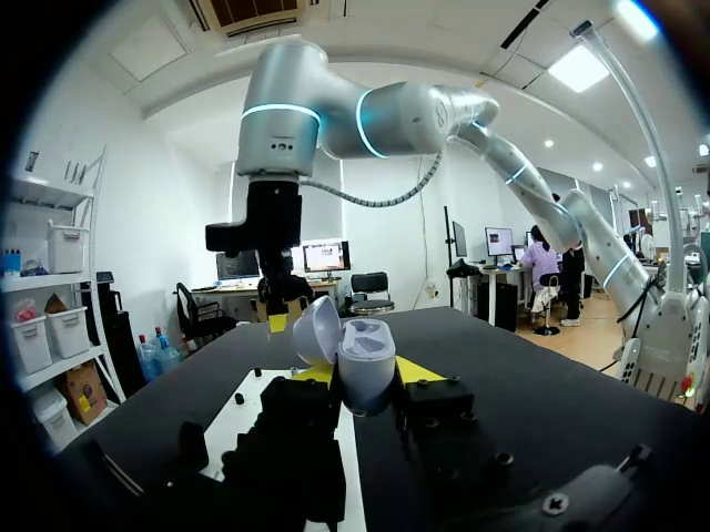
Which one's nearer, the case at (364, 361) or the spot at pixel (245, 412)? Of the case at (364, 361) and the spot at pixel (245, 412), the lower depth value goes to the case at (364, 361).
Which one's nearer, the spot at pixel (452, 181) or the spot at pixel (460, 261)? Of the spot at pixel (452, 181) and the spot at pixel (460, 261), the lower depth value goes to the spot at pixel (460, 261).
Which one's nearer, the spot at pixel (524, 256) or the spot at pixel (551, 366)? Of the spot at pixel (524, 256) and the spot at pixel (551, 366), the lower depth value goes to the spot at pixel (551, 366).
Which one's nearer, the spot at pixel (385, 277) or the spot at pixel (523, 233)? Of the spot at pixel (385, 277) and the spot at pixel (523, 233), the lower depth value goes to the spot at pixel (385, 277).
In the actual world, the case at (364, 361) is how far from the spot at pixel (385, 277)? The estimated distance from the spot at pixel (385, 277) to the case at (364, 361) is 196 cm.
